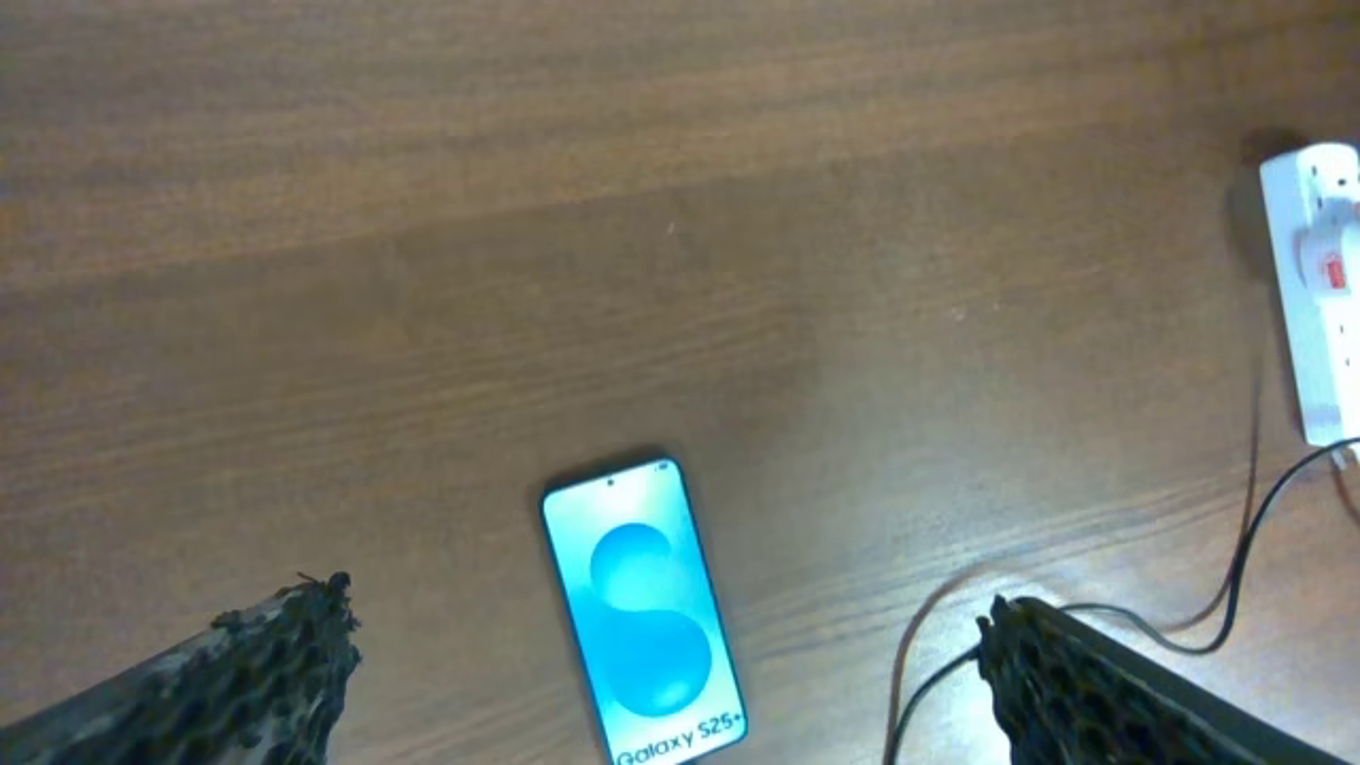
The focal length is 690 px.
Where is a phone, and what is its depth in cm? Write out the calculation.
Position in the image: (617, 517)
Edges: (576, 635), (716, 598)
Size in pixels = √((716 - 576)² + (635 - 598)²) = 145 px
Physical size ≈ 7.4 cm
Distance = focal length · physical size / size in pixels = 690 · 7.4 / 145 = 35.2 cm
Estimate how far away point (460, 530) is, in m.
0.339
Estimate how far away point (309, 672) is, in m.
0.086
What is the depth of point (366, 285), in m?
0.331
